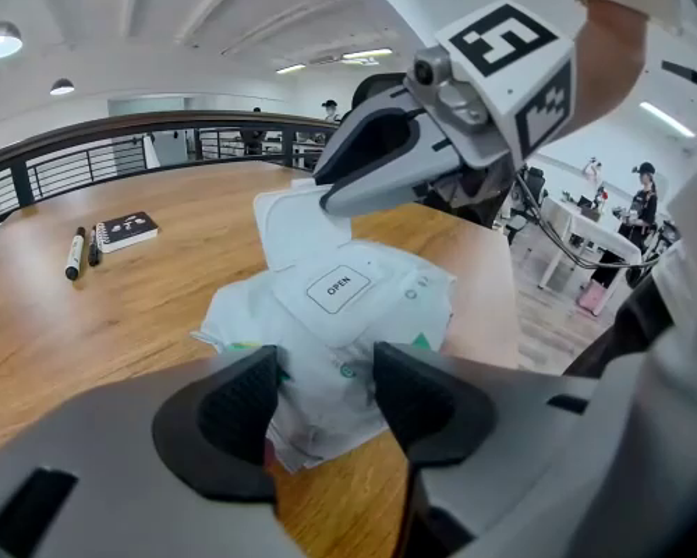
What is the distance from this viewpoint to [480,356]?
168 mm

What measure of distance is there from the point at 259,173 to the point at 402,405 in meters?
0.712

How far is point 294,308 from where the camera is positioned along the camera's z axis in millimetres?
120

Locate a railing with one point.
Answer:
(49, 161)

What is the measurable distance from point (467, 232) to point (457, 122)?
374mm

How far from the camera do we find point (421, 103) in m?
0.117

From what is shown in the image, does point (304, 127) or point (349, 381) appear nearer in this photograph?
point (349, 381)

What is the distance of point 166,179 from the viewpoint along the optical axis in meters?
0.436

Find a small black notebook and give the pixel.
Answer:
[128,228]

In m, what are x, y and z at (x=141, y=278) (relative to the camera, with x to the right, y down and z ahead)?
(-0.208, 0.007, 0.156)

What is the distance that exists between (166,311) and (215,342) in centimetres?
7.6

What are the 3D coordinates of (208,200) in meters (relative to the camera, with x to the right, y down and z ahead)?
(-0.278, -0.151, 0.343)

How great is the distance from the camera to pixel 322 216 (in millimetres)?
155

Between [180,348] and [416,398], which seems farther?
[180,348]

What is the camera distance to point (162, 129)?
0.500m

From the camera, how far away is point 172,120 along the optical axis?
50.3 cm

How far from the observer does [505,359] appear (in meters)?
0.168

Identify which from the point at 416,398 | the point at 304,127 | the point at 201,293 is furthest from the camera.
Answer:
the point at 304,127

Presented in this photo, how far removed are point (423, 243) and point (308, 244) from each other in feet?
0.782
